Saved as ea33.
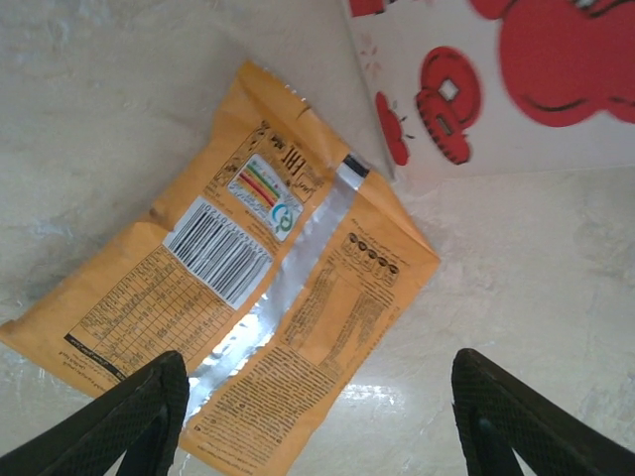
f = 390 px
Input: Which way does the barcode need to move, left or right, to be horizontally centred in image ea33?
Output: right
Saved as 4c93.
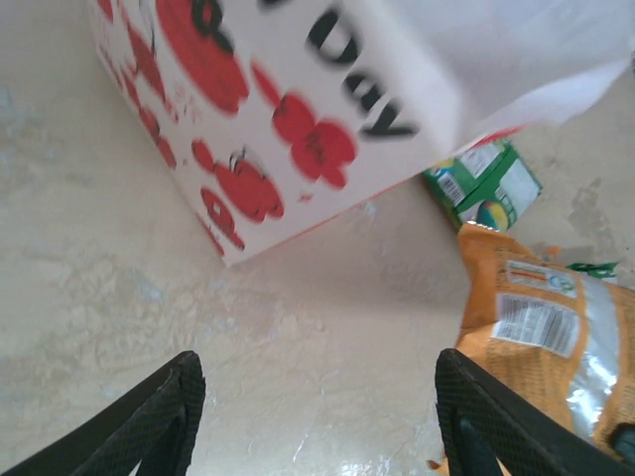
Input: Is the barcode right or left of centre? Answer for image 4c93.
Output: right
